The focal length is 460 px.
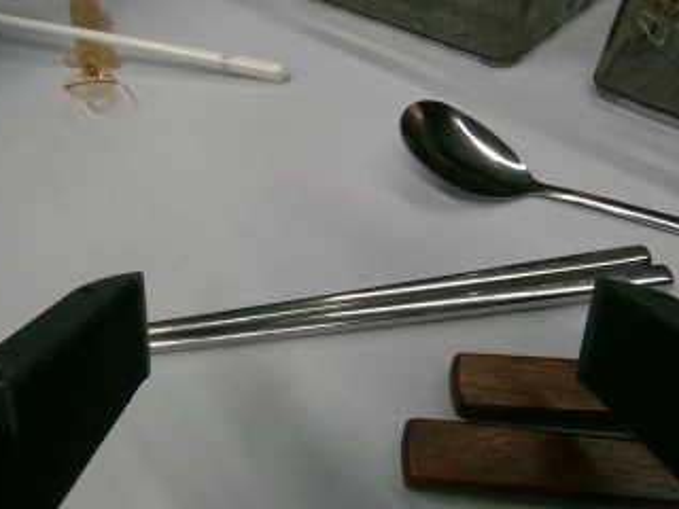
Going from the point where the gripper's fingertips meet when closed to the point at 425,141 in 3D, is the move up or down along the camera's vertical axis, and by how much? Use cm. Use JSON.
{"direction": "up", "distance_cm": 4.6}

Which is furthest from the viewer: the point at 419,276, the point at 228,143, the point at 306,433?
the point at 228,143

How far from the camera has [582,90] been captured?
19.1 centimetres

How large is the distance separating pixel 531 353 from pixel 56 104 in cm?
26.0

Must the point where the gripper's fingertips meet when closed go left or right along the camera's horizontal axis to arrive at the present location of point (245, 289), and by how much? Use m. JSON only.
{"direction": "left", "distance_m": 0.034}

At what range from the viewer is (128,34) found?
0.927 ft

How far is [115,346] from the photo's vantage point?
7.6 cm

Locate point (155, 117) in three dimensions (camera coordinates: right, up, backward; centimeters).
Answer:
(-9.0, 6.7, -22.0)

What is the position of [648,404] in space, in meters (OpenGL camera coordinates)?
(0.047, -0.023, -0.073)

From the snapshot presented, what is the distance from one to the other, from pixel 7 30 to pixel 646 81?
0.388 metres

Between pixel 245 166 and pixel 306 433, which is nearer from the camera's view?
pixel 306 433

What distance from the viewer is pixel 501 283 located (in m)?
0.138

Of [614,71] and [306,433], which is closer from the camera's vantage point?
[306,433]

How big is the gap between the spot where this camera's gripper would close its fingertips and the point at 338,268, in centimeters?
3.9

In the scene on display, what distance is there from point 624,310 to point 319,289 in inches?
3.49

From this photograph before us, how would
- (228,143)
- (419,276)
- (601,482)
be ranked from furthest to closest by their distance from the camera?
(228,143), (419,276), (601,482)

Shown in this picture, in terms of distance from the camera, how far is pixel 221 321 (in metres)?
0.142

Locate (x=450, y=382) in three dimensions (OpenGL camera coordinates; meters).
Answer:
(0.028, -0.033, -0.120)

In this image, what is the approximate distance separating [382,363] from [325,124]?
0.112m

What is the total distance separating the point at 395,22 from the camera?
0.235 meters

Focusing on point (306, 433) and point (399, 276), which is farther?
point (399, 276)

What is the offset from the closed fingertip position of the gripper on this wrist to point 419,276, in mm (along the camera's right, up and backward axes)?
(22, 0, -33)

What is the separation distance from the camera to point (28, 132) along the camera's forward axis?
0.754ft

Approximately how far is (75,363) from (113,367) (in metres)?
0.010

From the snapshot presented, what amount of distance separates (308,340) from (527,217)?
0.269ft

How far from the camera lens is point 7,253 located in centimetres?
17.7

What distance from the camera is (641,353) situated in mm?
73
